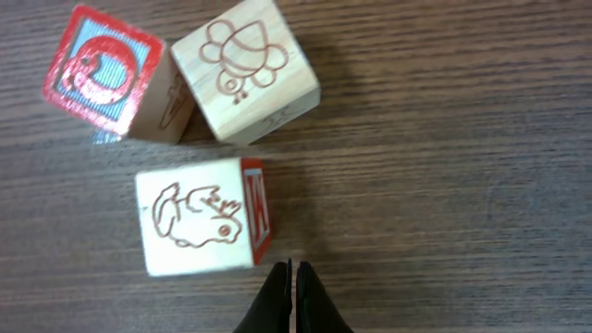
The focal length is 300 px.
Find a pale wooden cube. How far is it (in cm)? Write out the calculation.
Position in the image: (243, 64)
Endpoints: (197, 99), (297, 43)
Size in the image = √((297 - 197)² + (99 - 43)²) = 115 px
Actual size ≈ 3.0 cm
Depth = focal length · actual size / size in the image = 300 · 3.0 / 115 = 7.8 cm
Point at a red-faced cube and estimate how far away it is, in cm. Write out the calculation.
Position in the image: (114, 82)
Endpoints: (103, 128), (145, 32)
Size in the image = √((145 - 103)² + (128 - 32)²) = 105 px
Actual size ≈ 2.9 cm
Depth = focal length · actual size / size in the image = 300 · 2.9 / 105 = 8.3 cm
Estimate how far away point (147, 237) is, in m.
0.082
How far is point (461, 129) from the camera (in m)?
0.102
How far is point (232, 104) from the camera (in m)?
0.079
